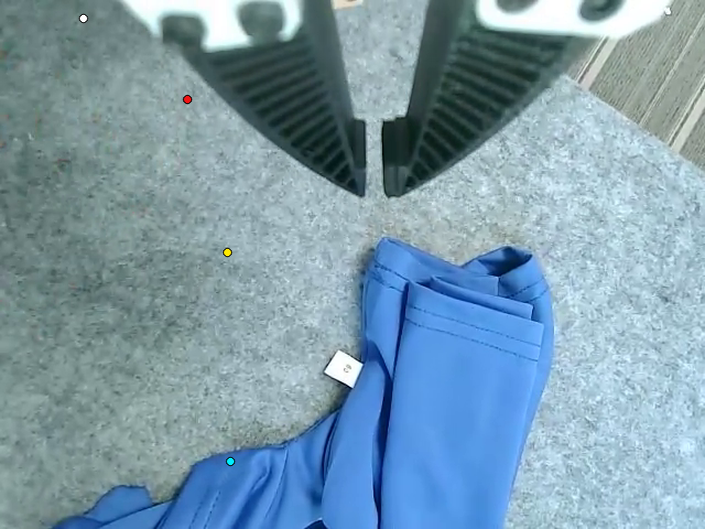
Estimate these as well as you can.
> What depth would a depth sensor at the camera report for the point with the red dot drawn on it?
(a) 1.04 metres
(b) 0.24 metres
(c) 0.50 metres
b
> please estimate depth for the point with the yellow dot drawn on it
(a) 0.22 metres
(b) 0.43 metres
a
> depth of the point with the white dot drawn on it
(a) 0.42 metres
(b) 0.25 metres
b
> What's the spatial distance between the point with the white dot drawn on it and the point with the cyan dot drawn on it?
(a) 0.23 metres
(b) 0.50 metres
a
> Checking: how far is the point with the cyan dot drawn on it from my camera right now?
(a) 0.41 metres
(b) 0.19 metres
b
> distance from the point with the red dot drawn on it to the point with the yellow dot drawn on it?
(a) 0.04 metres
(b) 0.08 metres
b
